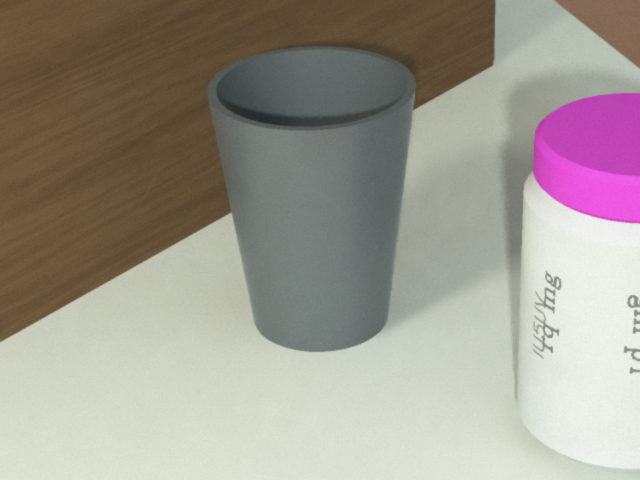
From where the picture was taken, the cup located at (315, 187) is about fifty-one centimetres away.
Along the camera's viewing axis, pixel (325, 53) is fifty-six centimetres out.
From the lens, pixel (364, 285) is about fifty-four centimetres away.
